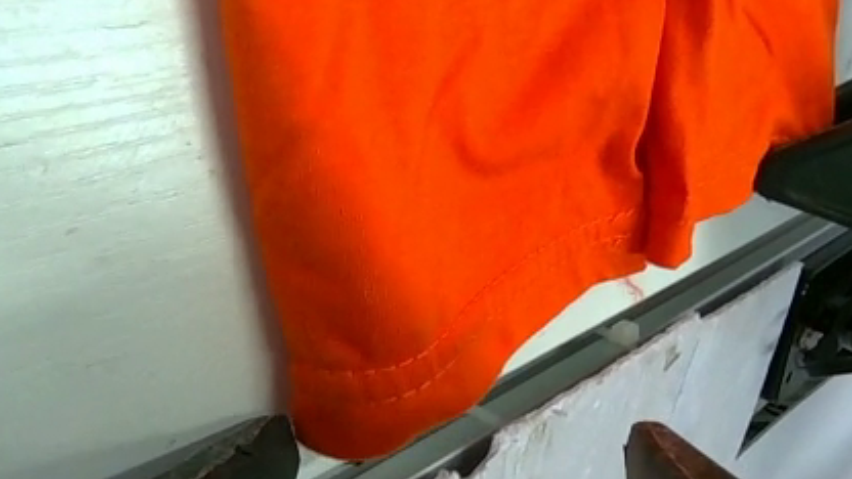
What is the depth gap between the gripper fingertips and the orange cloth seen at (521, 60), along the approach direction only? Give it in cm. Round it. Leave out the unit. 6
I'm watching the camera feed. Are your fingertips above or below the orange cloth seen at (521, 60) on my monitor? below
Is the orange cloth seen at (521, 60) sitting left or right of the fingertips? right
